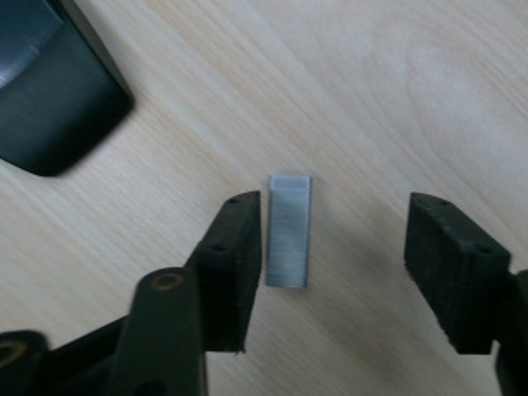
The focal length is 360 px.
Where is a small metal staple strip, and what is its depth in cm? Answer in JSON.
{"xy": [289, 185], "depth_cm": 9.6}
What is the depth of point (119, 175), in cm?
11.7
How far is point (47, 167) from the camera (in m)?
0.110
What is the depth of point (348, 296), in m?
0.118
